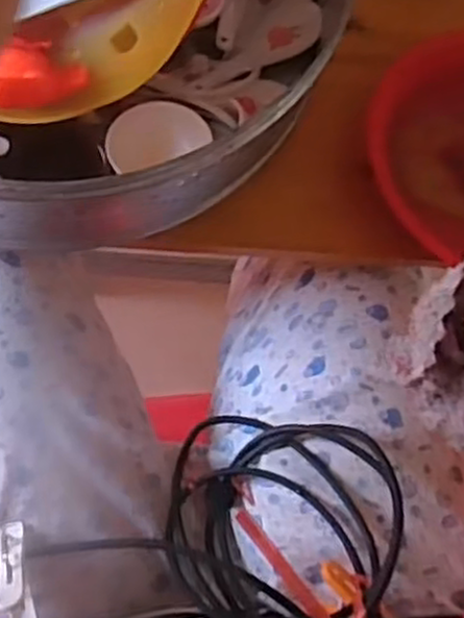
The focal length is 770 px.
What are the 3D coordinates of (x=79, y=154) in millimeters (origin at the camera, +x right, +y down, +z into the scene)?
(-94, -96, 460)

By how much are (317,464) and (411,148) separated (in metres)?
0.218

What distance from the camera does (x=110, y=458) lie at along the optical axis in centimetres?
47.4

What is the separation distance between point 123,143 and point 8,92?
10.5 centimetres

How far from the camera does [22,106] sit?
0.369 meters

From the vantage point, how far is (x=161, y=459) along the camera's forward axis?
50.1 cm

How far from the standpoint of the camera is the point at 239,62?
20.18 inches

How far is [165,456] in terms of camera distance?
0.504 m

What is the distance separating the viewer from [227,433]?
0.527 metres

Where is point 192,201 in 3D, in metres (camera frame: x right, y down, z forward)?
(-0.025, -0.068, 0.478)

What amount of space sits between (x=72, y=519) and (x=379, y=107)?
32.2 centimetres

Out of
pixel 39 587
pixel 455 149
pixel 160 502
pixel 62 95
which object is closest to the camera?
pixel 62 95

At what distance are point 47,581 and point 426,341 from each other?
0.259 meters

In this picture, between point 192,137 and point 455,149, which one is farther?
point 455,149

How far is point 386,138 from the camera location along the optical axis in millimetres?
529

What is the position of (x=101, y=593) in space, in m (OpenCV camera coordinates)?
(-0.075, 0.156, 0.445)

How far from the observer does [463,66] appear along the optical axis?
543 millimetres

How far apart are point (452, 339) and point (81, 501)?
23.8 cm

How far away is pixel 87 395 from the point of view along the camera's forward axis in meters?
0.487

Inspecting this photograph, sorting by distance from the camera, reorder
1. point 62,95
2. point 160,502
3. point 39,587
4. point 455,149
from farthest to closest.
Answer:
point 455,149, point 160,502, point 39,587, point 62,95

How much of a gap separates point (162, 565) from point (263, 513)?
0.230 ft

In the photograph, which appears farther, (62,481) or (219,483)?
(219,483)

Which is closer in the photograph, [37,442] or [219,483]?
[37,442]
